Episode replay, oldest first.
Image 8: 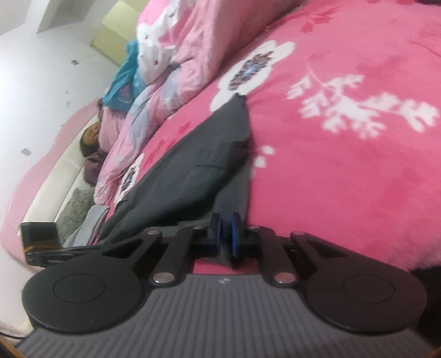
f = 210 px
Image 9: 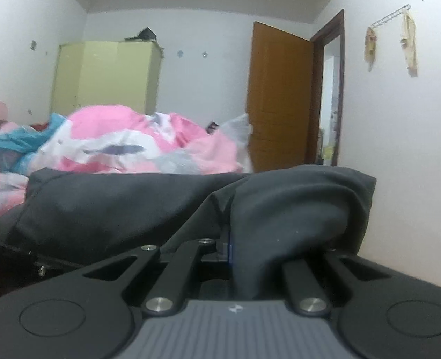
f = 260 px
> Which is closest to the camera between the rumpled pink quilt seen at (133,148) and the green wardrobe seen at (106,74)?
The rumpled pink quilt.
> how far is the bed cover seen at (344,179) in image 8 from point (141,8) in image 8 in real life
244.8 centimeters.
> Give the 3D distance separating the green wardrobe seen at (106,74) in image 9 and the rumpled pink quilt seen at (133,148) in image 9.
171.8 centimeters.
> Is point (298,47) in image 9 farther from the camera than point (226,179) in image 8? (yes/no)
Yes.
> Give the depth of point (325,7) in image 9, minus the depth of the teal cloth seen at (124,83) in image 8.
114.0 centimeters.
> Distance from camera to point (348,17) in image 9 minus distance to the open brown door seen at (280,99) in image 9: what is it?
-80.2 centimeters.
